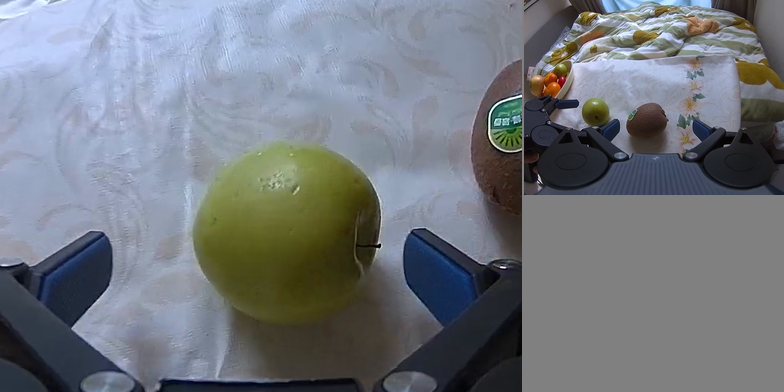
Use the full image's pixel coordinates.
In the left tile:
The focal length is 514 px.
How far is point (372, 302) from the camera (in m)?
0.156
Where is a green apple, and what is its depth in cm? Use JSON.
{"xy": [286, 230], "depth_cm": 12.6}
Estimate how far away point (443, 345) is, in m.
0.070
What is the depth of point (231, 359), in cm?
14.7
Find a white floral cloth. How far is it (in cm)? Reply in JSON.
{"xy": [190, 66], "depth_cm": 21.1}
